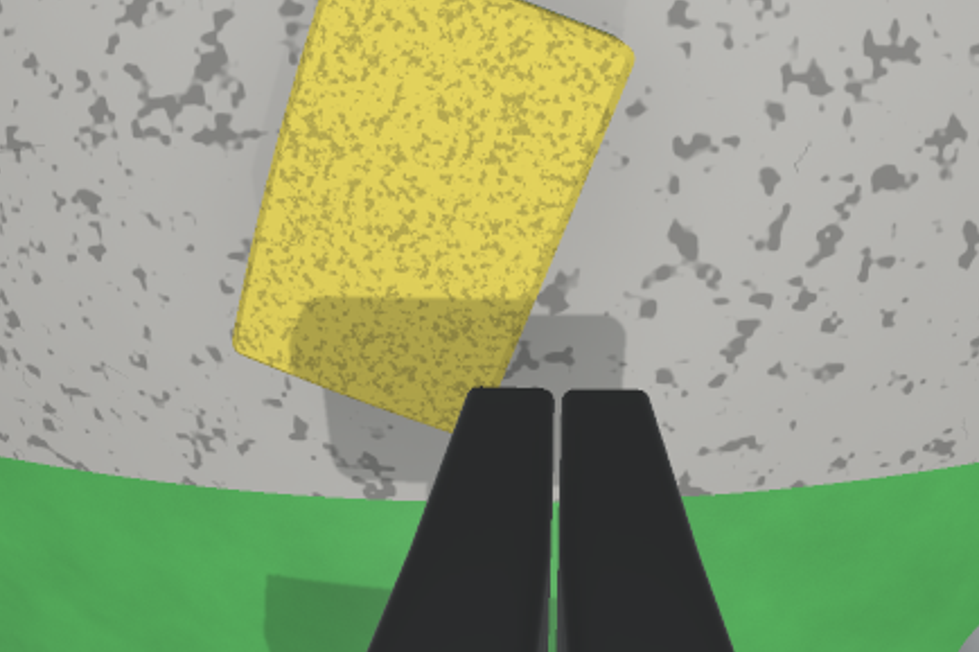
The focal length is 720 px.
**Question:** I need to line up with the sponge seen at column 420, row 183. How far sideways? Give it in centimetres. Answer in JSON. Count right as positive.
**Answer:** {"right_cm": -2.6}

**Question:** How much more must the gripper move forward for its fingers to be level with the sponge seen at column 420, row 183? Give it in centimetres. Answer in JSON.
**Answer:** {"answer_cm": 6.3}

